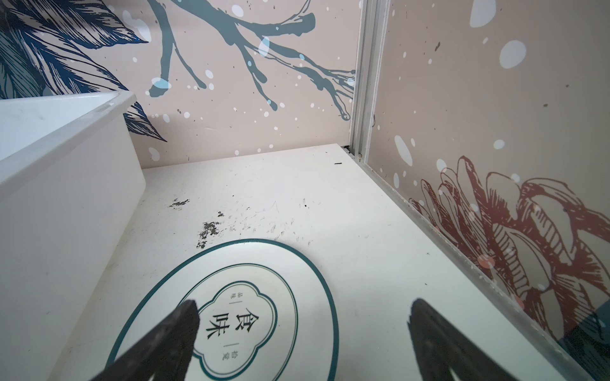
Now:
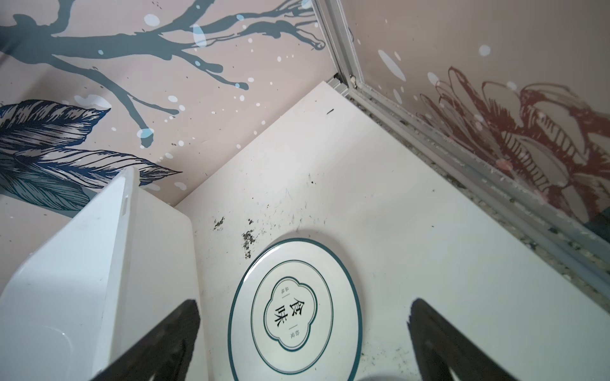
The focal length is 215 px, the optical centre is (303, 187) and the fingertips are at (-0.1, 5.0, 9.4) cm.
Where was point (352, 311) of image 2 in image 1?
[326, 345]
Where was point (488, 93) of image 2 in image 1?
[490, 184]
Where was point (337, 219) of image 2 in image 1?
[325, 246]
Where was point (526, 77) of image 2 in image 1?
[533, 171]
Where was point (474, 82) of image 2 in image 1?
[480, 172]
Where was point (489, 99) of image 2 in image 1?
[490, 189]
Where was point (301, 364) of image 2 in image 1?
out of view
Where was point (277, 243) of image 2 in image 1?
[251, 240]
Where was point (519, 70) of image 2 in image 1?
[531, 164]
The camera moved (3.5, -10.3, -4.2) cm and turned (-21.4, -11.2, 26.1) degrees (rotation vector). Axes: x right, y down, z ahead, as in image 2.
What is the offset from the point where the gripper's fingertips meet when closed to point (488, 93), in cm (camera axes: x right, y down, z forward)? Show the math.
Match in image 1: (490, 184)
Lens distortion: small
Without the rotation = (490, 184) rotated by (21.4, 11.2, -26.1) degrees = (576, -49)
Parallax in y = -49 - 93 = -142 px
Pixels from centre = -49 - 187 = -236 px
Depth = (focal length * move down - pixels from centre * move ahead) / parallax = (215 * (-10.3) - (-236) * (-4.2)) / (-142) = (-2214.5 - 991.2) / (-142) = -3205.7 / (-142) = 22.6 cm
Right of the camera ≈ 19.5 cm
Down from the camera ≈ -9.2 cm
Offset = (right, down, depth) - fingertips = (19.5, -9.2, 22.6) - (-0.1, 5.0, 9.4) = (19.6, -14.2, 13.2) cm
Is that point where the fingertips would close? no
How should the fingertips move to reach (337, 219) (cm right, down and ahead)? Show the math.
Match in image 1: (325, 246)
Lens distortion: small
Without the rotation = (325, 246) rotated by (21.4, 11.2, -26.1) degrees = (373, 142)
Parallax in y = 142 - 219 = -77 px
Pixels from centre = 142 - 187 = -45 px
Depth = (focal length * move down - pixels from centre * move ahead) / parallax = (215 * (-10.3) - (-45) * (-4.2)) / (-77) = (-2214.5 - 189) / (-77) = -2403.5 / (-77) = 31.2 cm
Right of the camera ≈ 4.9 cm
Down from the camera ≈ 4.4 cm
Offset = (right, down, depth) - fingertips = (4.9, 4.4, 31.2) - (-0.1, 5.0, 9.4) = (5.0, -0.6, 21.8) cm
Is that point where the fingertips would close? no
